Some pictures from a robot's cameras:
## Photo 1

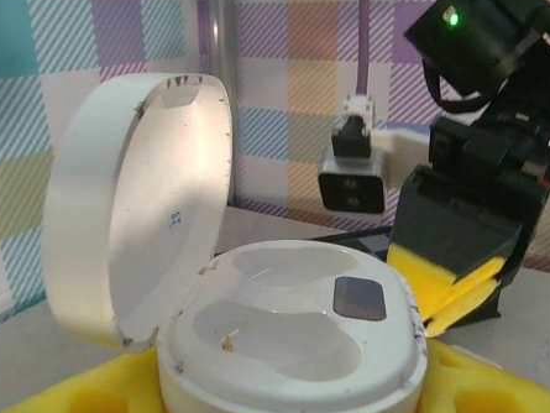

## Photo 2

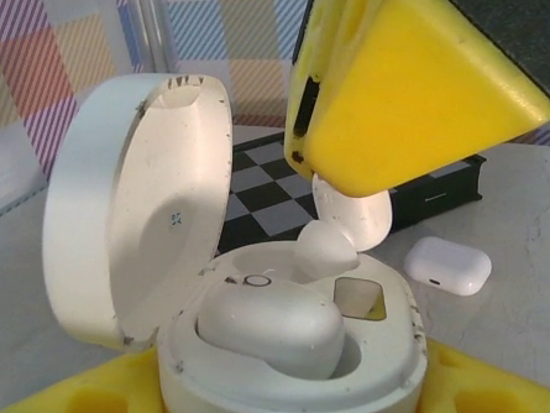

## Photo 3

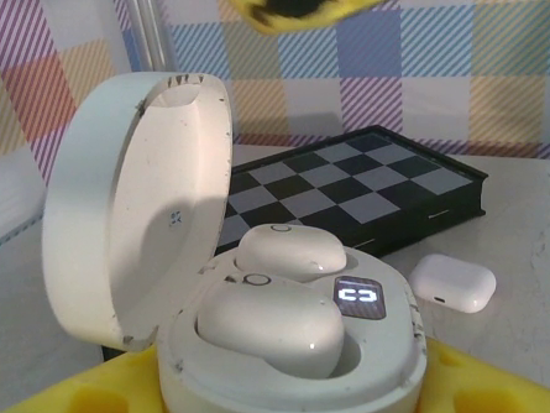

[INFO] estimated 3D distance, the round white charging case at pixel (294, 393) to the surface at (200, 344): 1.5 cm
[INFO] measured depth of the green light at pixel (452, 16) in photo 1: 27.4 cm
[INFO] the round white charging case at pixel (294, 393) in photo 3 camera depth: 5.6 cm
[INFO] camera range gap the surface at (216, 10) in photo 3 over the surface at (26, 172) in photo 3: 11.3 cm
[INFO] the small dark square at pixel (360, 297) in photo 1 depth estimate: 7.9 cm
